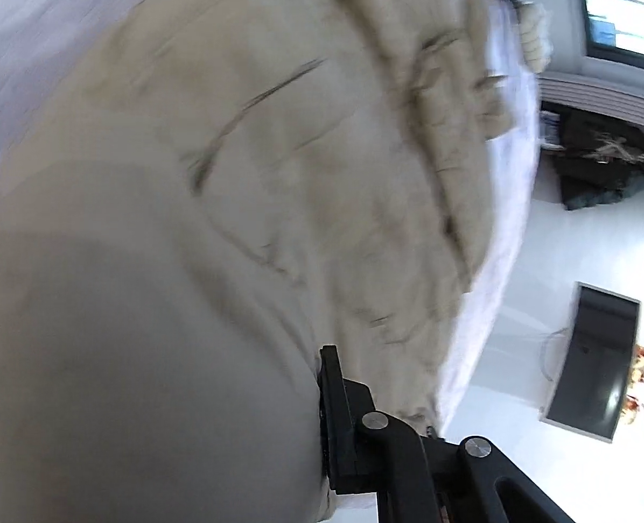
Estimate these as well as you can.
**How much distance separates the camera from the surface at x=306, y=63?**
The depth is 16.7 cm.

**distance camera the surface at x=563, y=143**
Its depth is about 149.7 cm.

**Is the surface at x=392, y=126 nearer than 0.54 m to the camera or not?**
Yes.

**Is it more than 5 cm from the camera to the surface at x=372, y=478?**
Yes.

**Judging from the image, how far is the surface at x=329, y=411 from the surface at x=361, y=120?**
Roughly 19.2 cm in a straight line.

